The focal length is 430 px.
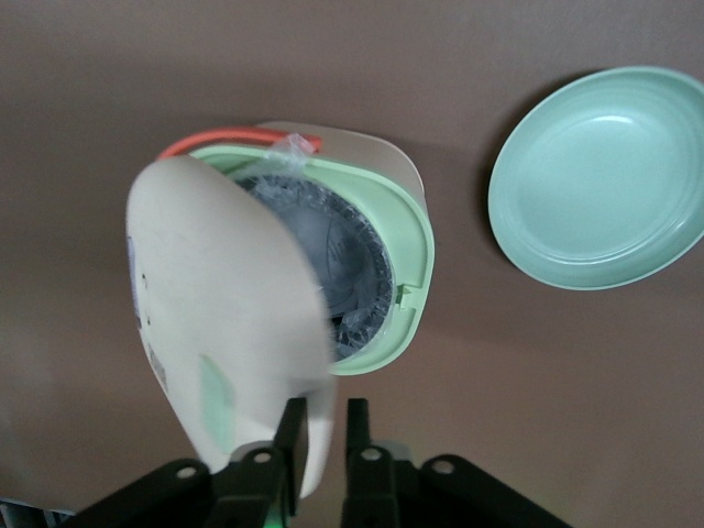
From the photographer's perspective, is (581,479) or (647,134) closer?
(647,134)

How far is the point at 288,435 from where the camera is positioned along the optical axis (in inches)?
4.82

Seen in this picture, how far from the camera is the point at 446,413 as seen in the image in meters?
0.539

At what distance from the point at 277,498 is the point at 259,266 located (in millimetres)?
90

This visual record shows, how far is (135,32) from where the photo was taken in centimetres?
37.9

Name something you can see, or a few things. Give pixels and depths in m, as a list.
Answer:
- dark inner pot [336,270]: 0.264 m

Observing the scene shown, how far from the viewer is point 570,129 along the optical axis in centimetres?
36.6

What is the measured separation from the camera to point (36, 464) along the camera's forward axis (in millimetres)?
702

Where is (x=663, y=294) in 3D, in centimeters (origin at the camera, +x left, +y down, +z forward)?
(-31.6, 3.0, 43.2)

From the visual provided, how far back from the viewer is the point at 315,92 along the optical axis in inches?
15.12

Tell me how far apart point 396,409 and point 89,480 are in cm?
55.0

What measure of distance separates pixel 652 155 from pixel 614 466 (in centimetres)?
40.9

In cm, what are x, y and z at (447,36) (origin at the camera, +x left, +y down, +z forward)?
(-7.5, -19.1, 35.2)

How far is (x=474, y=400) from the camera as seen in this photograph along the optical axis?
0.525m

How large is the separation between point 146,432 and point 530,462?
550mm

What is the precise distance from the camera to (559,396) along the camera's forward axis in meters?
0.507

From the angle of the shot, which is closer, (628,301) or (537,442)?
(628,301)

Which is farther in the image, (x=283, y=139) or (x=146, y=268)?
(x=283, y=139)
